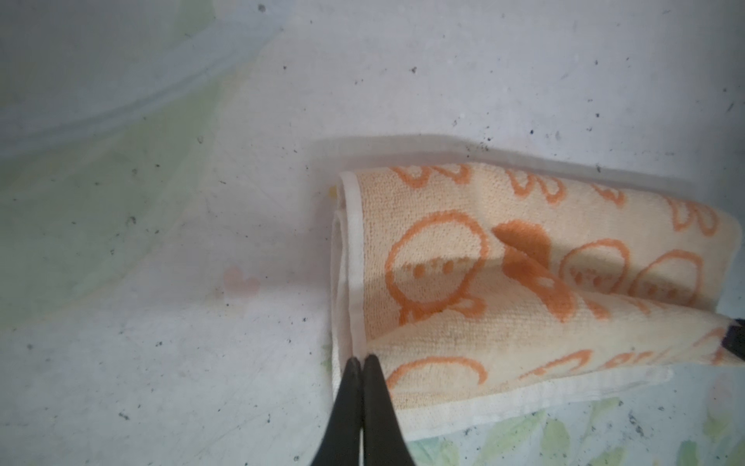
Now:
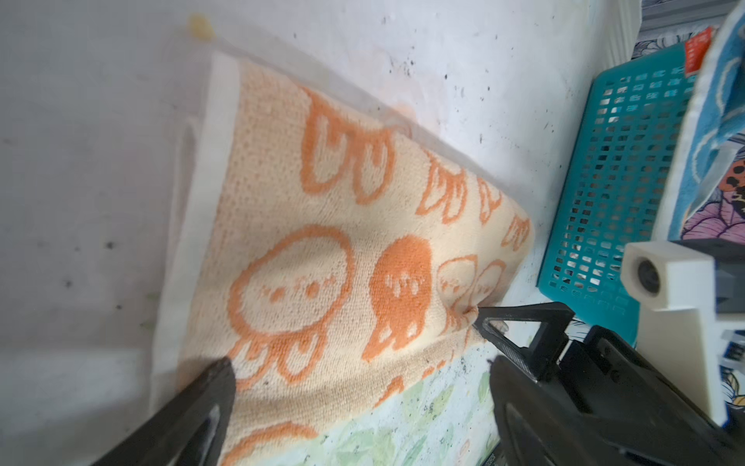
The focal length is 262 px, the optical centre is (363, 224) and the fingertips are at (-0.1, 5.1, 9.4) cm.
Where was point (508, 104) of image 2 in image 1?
[634, 117]
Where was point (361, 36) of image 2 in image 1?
[436, 143]
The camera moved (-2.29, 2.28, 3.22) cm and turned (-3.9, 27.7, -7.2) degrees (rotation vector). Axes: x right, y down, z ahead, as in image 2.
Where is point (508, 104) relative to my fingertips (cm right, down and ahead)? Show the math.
Same point in image 1: (634, 117)
Lens distortion: small
Corrected for the turn = (634, 117) rotated by (3.9, -27.7, 7.2) degrees = (461, 148)
Parallax in x = 461 − 508 = -47 px
Pixels from centre = 461 − 363 = 98 px
Depth = (focal length × move right − pixels from centre × move ahead) / parallax = (262 × (-2.29) − 98 × 3.22) / (-47) = (-599.98 − 315.56) / (-47) = -915.54 / (-47) = 19.5 cm
Right of the camera ≈ 10.8 cm
Down from the camera ≈ -8.4 cm
From the fingertips = (right, down, depth) − fingertips = (10.8, -8.4, 19.5) − (-0.1, 5.1, 9.4) = (10.9, -13.5, 10.1) cm
Would the fingertips close on that exact spot? no
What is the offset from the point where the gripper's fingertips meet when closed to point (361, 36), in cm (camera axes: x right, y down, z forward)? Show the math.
Same point in image 1: (436, 143)
Lens distortion: small
Corrected for the turn = (436, 143) rotated by (3.9, -27.7, 7.2) degrees = (318, 127)
Parallax in y = 127 − 36 = 91 px
Pixels from centre = 127 − 224 = -97 px
Depth = (focal length × move down − pixels from centre × move ahead) / parallax = (262 × 2.28 − (-97) × 3.22) / 91 = (597.36 − (-312.34)) / 91 = 909.7 / 91 = 10.0 cm
Right of the camera ≈ -0.1 cm
Down from the camera ≈ -6.7 cm
From the fingertips = (right, down, depth) − fingertips = (-0.1, -6.7, 10.0) − (-0.1, 5.1, 9.4) = (0.0, -11.8, 0.6) cm
Would the fingertips close on that exact spot? no
